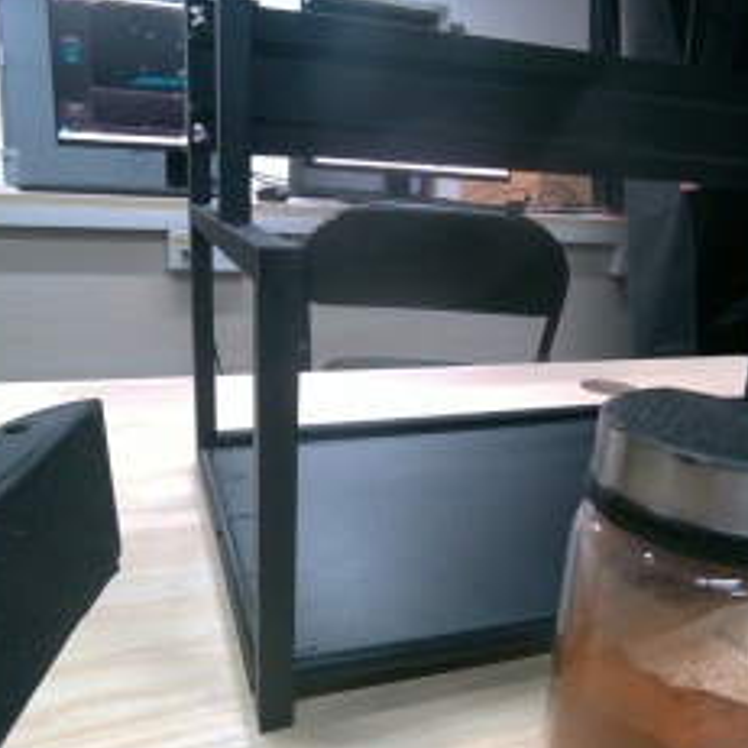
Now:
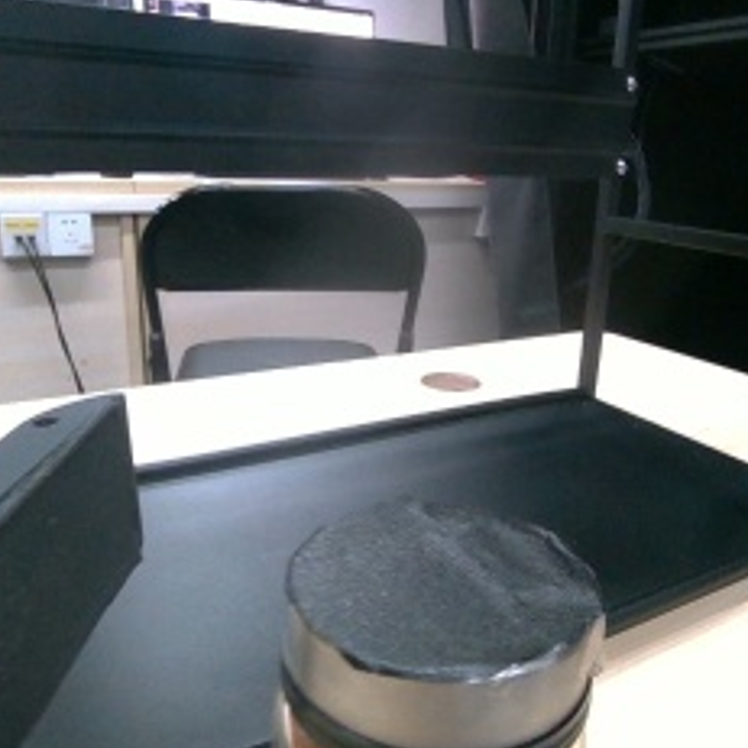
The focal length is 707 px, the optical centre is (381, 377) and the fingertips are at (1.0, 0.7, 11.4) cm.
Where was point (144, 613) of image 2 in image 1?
[368, 530]
